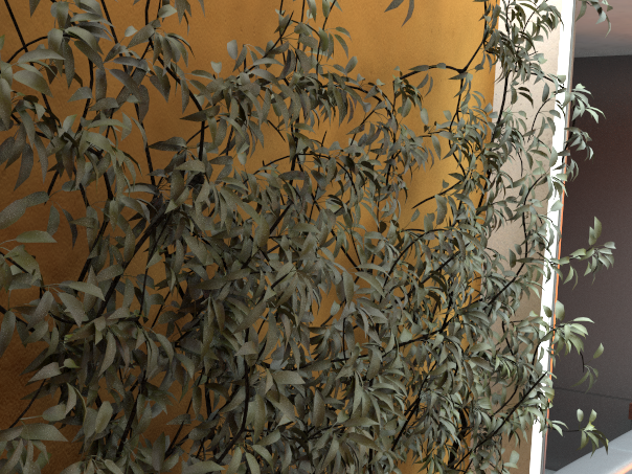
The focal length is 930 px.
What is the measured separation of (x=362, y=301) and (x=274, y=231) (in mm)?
477

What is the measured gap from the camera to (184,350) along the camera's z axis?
6.06 ft

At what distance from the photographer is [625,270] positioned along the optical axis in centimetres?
649

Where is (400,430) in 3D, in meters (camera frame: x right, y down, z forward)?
(0.22, 0.50, 2.39)

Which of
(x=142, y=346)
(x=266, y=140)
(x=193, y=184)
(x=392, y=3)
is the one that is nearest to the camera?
(x=193, y=184)

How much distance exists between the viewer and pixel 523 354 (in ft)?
10.5

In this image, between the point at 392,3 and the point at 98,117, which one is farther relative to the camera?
the point at 392,3

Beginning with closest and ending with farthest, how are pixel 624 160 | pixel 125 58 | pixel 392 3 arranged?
1. pixel 125 58
2. pixel 392 3
3. pixel 624 160

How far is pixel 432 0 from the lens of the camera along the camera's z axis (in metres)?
3.18

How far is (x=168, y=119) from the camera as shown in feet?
7.10

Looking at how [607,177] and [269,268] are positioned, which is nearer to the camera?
[269,268]

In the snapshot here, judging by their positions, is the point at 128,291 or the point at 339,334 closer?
the point at 128,291

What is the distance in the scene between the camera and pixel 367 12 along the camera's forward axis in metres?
2.84

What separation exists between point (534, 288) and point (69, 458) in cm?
178

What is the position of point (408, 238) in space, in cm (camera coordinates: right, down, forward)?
(28, 0, 278)

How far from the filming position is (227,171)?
2.00 metres

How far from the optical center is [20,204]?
4.98ft

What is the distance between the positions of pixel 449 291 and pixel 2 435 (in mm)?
1756

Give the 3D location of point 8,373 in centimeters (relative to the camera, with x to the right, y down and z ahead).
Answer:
(-61, 27, 184)

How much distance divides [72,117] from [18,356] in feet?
1.61

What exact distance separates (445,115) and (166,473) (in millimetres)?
1451

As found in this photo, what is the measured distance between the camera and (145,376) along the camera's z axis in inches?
67.0

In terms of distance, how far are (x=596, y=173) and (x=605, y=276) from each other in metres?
0.74
